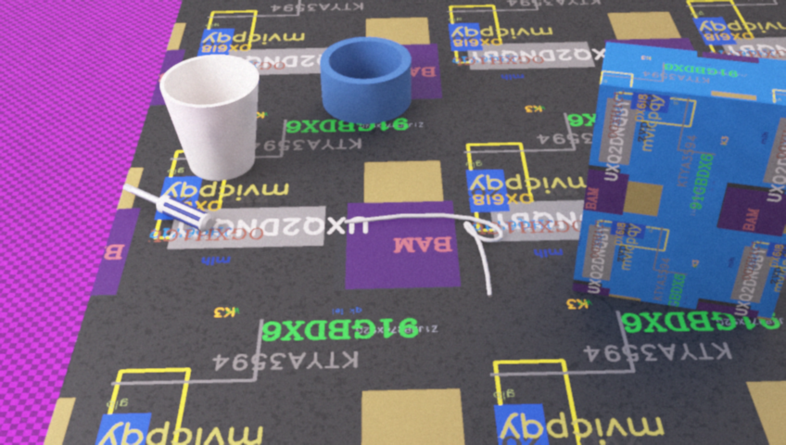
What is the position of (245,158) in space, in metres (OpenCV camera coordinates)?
(-0.141, -0.060, 0.950)

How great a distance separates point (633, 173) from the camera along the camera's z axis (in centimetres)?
74.1

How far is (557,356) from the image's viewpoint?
773mm

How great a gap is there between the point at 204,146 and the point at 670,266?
1.405 feet

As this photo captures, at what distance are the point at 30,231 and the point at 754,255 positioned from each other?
1565mm

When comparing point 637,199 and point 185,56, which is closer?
point 637,199

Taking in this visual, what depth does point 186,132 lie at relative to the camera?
91.5 centimetres

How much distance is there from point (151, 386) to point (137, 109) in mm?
1639

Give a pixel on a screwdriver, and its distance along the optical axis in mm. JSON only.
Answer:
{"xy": [176, 209], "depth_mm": 895}

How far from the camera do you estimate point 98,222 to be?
78.29 inches

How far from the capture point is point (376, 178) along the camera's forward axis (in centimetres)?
95.2

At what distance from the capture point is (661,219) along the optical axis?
761 mm

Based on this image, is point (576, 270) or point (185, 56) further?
point (185, 56)

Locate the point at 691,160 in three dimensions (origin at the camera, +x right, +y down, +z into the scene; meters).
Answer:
(0.216, -0.045, 0.722)

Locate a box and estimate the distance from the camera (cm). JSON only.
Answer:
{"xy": [687, 182], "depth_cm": 73.4}

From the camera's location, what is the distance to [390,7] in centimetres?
121.4

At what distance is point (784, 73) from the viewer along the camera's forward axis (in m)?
0.71

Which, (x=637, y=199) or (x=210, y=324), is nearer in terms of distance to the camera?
(x=637, y=199)

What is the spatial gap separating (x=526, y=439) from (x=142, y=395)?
11.31 inches
